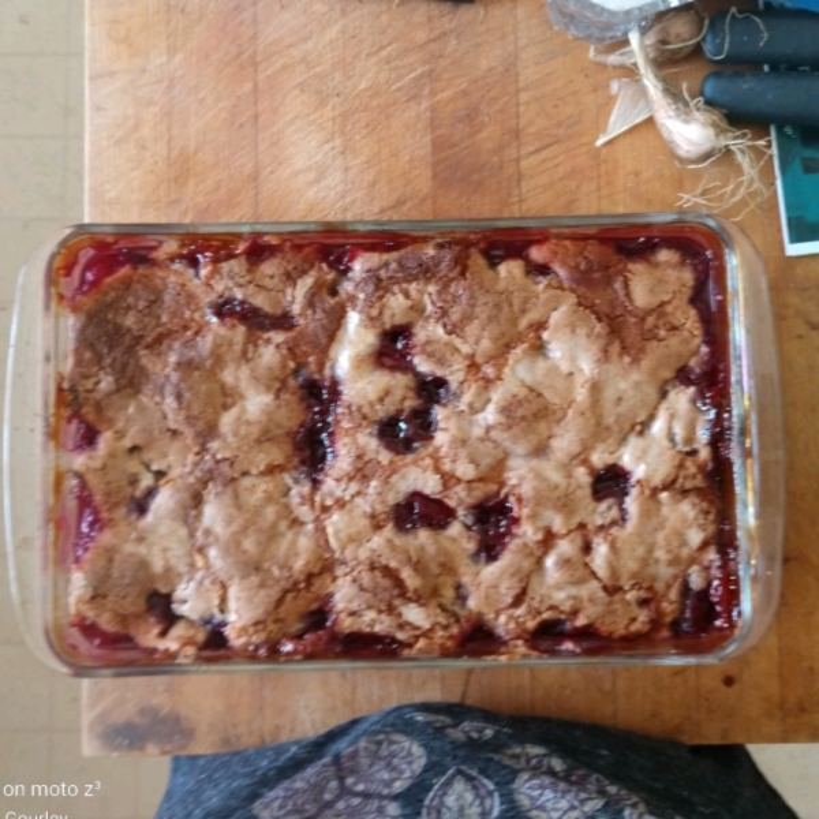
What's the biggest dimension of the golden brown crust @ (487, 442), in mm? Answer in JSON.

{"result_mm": 260}

